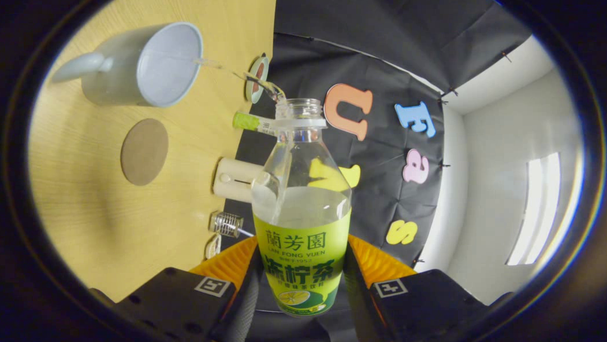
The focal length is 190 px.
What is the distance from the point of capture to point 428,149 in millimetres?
1078

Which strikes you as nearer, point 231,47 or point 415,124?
point 231,47

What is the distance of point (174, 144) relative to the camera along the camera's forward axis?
25.9 centimetres

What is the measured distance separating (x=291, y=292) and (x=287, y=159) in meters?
0.11

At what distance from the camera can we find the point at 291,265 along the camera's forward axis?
9.8cm

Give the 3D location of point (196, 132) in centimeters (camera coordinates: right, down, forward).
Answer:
(-21.9, -8.7, 32.7)

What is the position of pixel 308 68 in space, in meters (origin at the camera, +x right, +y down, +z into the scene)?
(0.026, -0.625, 0.854)

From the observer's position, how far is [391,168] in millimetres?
978

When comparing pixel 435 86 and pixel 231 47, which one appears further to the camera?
pixel 435 86

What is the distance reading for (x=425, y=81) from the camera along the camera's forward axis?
1088 mm

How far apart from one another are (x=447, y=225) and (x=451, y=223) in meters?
0.08

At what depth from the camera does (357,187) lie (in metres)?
0.93

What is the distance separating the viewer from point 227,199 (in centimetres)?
77.3

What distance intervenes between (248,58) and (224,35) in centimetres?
22.0

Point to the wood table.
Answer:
[105, 227]

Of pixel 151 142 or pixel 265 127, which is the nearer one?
pixel 151 142

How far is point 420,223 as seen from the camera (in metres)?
1.04

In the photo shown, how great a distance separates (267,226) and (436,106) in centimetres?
166.3
